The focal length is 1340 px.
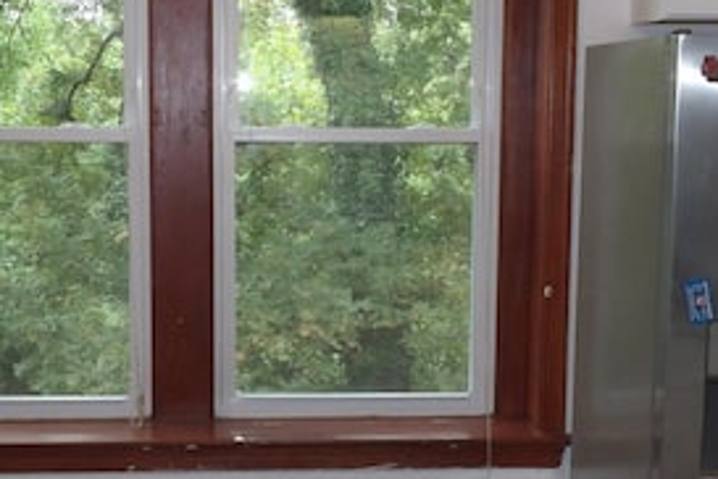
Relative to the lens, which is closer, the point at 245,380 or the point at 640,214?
the point at 640,214

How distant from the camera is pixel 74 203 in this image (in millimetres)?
3385

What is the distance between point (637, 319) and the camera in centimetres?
276

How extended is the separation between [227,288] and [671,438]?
50.4 inches

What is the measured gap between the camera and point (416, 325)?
3.48 metres

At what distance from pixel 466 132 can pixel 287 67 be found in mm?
483

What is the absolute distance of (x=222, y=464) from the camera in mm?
3303

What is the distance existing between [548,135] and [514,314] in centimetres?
49

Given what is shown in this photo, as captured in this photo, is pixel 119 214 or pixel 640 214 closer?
pixel 640 214

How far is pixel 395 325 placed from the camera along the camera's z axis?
348 centimetres

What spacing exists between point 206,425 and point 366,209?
69cm

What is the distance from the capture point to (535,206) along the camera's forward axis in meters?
3.40

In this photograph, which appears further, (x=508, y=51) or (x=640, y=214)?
(x=508, y=51)

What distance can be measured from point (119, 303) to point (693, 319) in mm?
1512

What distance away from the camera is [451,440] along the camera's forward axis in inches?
129

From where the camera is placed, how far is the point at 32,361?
343cm

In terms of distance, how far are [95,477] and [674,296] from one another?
5.04 feet

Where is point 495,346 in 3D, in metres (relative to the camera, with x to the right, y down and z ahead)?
(0.36, 0.28, 3.46)

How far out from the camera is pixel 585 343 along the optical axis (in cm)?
318

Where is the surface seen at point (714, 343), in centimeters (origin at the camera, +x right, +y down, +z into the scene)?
(69, 20, 260)

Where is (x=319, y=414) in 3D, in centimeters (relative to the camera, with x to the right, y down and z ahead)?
(-10, 46, 348)
